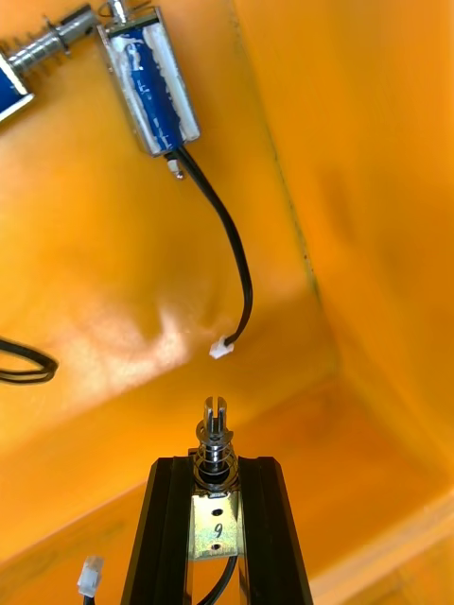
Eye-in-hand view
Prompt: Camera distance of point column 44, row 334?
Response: 12.4 cm

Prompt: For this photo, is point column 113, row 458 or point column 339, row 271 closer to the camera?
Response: point column 339, row 271

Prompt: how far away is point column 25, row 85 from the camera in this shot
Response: 8.2 cm

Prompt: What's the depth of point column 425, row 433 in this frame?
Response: 13.1 cm

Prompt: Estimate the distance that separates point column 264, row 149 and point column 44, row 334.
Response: 9.5 cm

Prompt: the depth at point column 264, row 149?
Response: 12.0 cm

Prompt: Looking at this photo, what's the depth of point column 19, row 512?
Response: 15.5 cm

